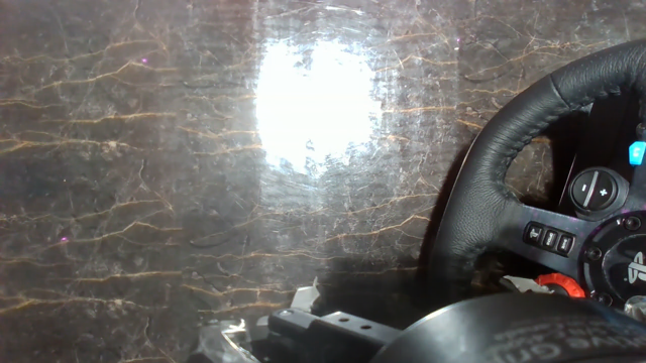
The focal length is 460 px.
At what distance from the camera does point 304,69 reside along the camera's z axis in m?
0.42

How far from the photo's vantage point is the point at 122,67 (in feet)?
1.38

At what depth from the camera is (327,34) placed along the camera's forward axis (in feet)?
1.38

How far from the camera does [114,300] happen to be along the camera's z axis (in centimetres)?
42.6

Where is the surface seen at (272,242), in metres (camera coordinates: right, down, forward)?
(-0.054, 0.054, 0.424)

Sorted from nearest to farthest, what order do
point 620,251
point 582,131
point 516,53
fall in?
point 620,251, point 582,131, point 516,53

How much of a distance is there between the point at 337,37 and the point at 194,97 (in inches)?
5.62

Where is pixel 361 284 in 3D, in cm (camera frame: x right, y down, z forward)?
(3.0, 9.3, 42.5)

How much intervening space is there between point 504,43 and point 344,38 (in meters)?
0.15

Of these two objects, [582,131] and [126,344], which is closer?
[582,131]

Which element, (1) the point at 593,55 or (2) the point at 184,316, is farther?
(2) the point at 184,316

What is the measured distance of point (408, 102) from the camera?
0.42 m

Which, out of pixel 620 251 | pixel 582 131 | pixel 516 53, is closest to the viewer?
pixel 620 251

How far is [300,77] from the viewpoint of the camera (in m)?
0.42

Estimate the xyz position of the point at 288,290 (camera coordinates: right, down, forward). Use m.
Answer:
(-0.039, 0.099, 0.425)

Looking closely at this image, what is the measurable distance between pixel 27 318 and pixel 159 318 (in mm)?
122

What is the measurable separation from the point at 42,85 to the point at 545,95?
42.3 cm

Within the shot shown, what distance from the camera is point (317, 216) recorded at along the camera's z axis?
425mm

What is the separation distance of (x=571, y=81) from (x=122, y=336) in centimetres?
42.6

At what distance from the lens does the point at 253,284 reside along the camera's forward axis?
0.42 meters

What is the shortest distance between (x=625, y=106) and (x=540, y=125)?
50 mm

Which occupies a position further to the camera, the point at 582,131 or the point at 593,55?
the point at 582,131

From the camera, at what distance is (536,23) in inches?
16.47
